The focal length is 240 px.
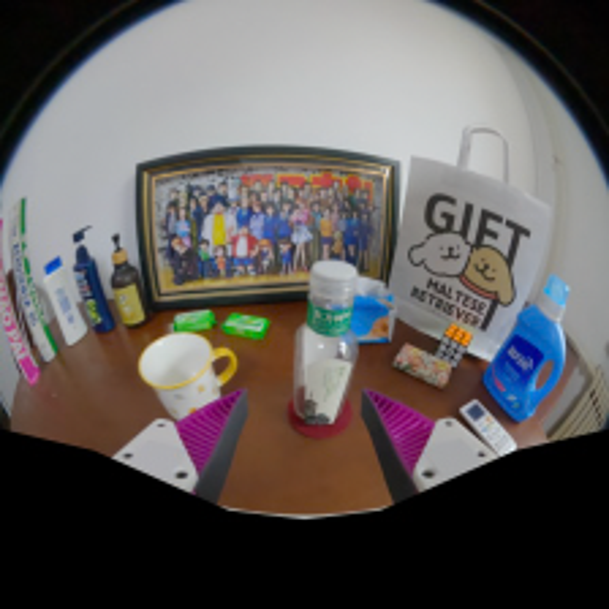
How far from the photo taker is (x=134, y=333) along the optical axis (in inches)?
15.92

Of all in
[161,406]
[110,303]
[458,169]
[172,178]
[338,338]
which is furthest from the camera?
[110,303]

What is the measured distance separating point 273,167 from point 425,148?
0.444m

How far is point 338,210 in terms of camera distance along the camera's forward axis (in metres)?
0.501

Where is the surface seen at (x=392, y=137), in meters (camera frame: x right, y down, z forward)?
(0.228, -0.435, 0.477)

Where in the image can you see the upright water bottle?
[324,349]

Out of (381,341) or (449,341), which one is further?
(381,341)

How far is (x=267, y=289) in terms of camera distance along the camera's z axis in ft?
1.707

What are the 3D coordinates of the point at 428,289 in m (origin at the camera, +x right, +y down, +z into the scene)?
(0.243, -0.027, 0.428)

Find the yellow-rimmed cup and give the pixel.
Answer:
(186, 373)

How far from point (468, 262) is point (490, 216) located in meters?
0.099

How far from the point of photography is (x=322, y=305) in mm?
193

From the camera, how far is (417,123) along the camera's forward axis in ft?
1.507

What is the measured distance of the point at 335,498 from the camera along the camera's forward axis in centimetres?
19.1

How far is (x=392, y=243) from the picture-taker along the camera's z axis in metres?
0.537

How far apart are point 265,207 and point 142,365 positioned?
1.237ft

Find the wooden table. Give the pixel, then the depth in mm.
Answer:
[300,477], 217 mm

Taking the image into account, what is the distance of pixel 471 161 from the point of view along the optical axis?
1.740 feet

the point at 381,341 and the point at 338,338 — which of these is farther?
the point at 381,341

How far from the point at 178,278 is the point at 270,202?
10.26 inches
